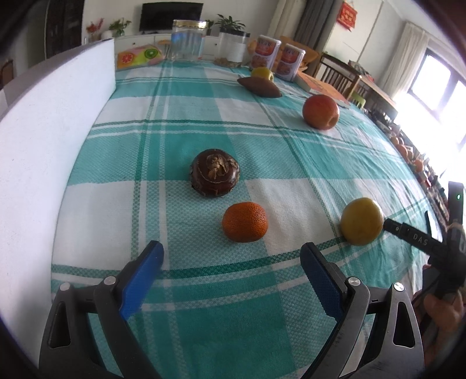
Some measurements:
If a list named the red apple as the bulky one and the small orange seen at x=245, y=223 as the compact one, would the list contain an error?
no
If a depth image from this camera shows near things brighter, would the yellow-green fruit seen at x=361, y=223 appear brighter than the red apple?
yes
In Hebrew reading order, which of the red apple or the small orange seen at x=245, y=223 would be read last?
the small orange
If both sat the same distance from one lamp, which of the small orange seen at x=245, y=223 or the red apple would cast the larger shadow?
the red apple
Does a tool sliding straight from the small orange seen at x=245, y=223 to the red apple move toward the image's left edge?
no
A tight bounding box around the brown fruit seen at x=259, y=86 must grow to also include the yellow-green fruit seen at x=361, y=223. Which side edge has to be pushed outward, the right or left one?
right
